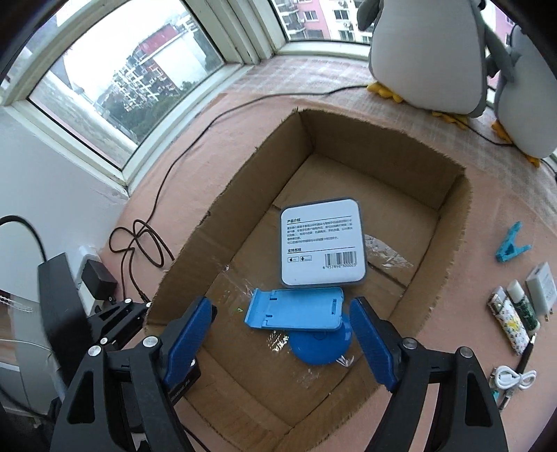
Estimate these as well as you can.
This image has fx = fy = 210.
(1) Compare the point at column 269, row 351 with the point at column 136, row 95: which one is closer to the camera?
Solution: the point at column 269, row 351
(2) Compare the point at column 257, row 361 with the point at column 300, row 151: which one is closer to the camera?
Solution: the point at column 257, row 361
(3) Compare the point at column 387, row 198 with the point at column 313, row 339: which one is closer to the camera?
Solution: the point at column 313, row 339
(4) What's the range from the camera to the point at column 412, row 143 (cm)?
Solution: 13.1 cm
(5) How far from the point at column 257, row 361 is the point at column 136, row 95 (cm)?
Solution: 50.1 cm
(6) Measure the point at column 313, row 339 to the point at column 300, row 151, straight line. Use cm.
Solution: 18.0 cm
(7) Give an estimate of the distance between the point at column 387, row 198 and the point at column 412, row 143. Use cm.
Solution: 6.2 cm
